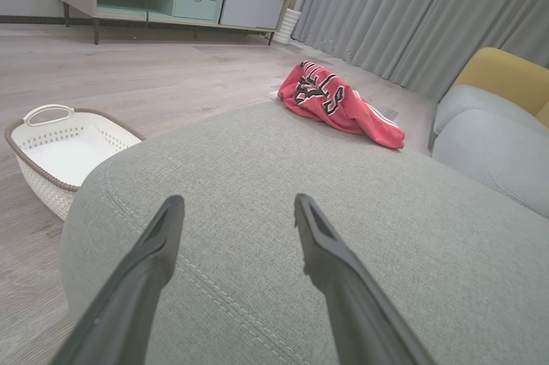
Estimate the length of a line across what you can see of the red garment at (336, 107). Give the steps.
Real size ≈ 22.6 cm
Edge pixels: (288, 75), (398, 148)
Size in pixels = sqrt((398 - 288)^2 + (148 - 75)^2) = 132 px
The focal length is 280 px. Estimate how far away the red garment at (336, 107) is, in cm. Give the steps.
Distance = focal length * real size / size in pixels = 280 * 22.6 / 132 = 47.9 cm
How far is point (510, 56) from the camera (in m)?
2.149
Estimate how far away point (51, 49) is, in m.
1.355
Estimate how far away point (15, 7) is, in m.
1.470
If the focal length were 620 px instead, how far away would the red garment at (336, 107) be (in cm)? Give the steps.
Distance = focal length * real size / size in pixels = 620 * 22.6 / 132 = 106.2 cm
